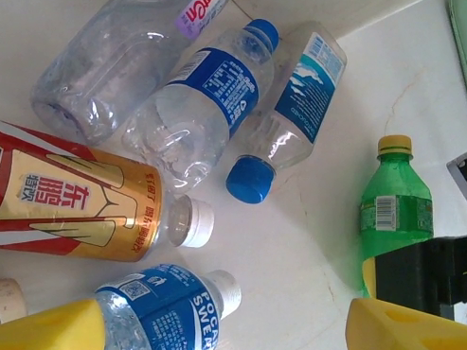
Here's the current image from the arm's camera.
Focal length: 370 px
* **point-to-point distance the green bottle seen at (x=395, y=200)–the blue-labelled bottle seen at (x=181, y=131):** 8.5 in
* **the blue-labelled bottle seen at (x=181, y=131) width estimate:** 2.0 in
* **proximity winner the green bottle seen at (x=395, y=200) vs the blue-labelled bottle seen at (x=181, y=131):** The blue-labelled bottle
